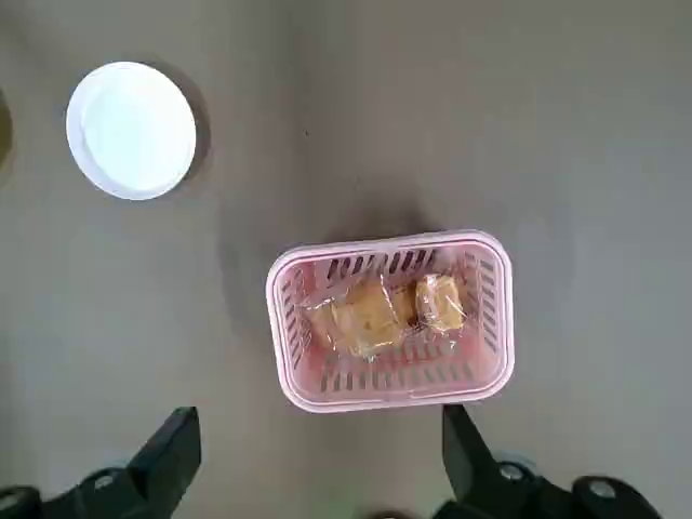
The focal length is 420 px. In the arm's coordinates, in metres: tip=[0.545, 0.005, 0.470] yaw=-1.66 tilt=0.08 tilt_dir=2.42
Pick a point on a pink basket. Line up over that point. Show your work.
Pink basket: at (428, 373)
Going straight down, the gripper lands at: (357, 240)
Gap right in the picture ≈ 0.086 m
Gap up in the picture ≈ -0.142 m
Picture right, in the arm's axes = (cos(yaw), sin(yaw)) = (cos(-1.66), sin(-1.66)) = (-0.089, -0.996)
Picture up, in the arm's axes = (-sin(yaw), cos(yaw)) = (0.996, -0.089)
Move = gap right * picture right + gap up * picture up = 0.086 * (-0.089, -0.996) + (-0.142) * (0.996, -0.089) = (-0.149, -0.073) m
Goal = tip + move = (0.545, 0.005) + (-0.149, -0.073) = (0.396, -0.068) m
Length of the move = sqrt((-0.149)^2 + (-0.073)^2) = 0.166 m
Lined up already (within 0.02 m)? 0.166 >= 0.02, so no
